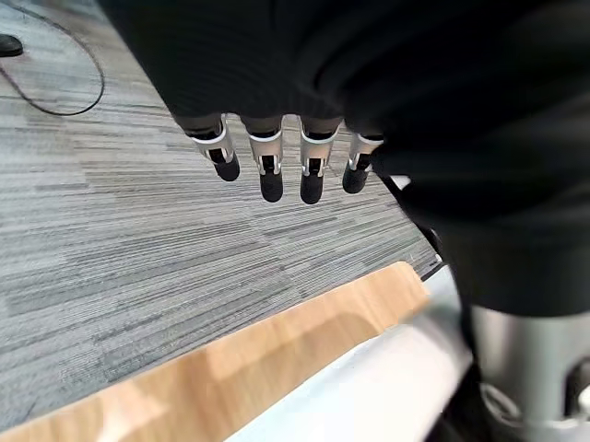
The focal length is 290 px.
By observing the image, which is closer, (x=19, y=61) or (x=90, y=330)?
(x=90, y=330)

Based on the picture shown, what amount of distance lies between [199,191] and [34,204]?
13.74 inches

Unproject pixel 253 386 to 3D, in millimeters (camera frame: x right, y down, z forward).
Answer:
(-26, 80, 155)

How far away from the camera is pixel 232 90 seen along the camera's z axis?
67 mm

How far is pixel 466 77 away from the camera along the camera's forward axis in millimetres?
44

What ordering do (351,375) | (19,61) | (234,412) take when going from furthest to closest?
(19,61) → (234,412) → (351,375)

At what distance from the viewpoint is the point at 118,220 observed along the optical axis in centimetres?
66.2

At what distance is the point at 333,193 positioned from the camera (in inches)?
41.44

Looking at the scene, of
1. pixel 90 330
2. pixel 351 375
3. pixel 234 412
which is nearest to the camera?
pixel 351 375

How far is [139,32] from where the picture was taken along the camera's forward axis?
56 mm

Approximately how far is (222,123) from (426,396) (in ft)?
0.39

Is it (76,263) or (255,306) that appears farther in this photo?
(255,306)

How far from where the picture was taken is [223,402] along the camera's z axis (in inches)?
5.64

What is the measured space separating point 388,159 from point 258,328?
0.14 meters

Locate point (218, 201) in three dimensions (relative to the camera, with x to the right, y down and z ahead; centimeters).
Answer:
(-24.2, -10.8, 82.1)

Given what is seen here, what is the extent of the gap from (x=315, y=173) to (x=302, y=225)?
74.9 cm

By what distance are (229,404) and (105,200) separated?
0.70 metres

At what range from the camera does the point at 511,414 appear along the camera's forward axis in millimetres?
93

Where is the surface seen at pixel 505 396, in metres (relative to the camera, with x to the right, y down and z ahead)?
(0.064, 0.049, 0.090)

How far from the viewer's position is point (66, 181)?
0.64m

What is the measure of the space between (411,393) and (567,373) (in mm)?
44

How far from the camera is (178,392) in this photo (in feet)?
0.45

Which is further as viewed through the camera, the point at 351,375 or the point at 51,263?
the point at 51,263
